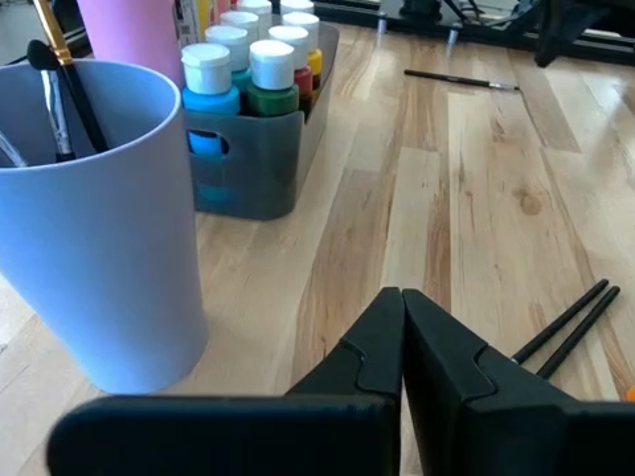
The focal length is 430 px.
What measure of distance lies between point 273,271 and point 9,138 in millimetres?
145

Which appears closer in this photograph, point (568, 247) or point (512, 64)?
point (568, 247)

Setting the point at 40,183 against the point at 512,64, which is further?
the point at 512,64

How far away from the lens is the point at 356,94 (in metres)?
0.469

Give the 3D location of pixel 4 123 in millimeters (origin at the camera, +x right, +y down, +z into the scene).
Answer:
(-111, -41, 164)

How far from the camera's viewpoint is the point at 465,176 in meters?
0.357

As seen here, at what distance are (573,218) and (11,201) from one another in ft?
1.125

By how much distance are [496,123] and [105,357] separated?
0.410 meters

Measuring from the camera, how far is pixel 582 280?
0.880 ft

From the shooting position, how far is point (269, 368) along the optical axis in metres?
0.220

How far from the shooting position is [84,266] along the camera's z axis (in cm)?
14.4

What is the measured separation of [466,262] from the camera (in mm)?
279

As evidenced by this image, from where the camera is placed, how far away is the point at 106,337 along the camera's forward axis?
0.572 ft

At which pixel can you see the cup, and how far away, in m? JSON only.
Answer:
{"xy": [81, 210], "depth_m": 0.129}

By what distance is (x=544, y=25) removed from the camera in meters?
0.445

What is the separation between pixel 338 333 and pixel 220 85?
0.162 metres

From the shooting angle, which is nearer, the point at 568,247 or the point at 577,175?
the point at 568,247

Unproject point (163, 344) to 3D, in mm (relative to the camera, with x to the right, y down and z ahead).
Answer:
(-66, 46, 193)
